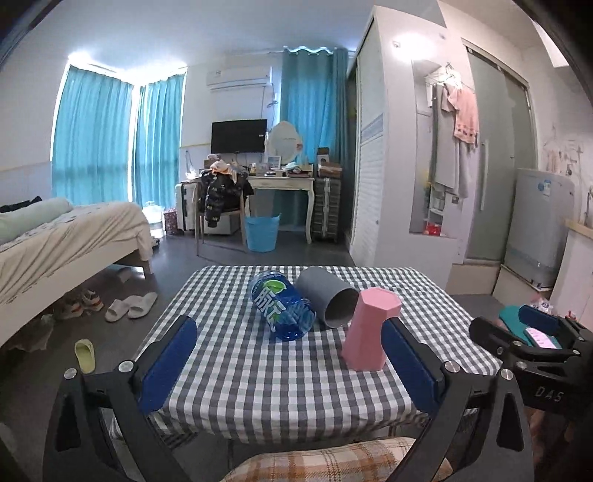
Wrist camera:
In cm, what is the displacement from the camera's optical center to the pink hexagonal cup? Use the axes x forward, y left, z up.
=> [24.7, -9.0, -12.0]
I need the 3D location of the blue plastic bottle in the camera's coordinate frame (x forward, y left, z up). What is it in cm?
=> [29.2, -0.1, -8.0]
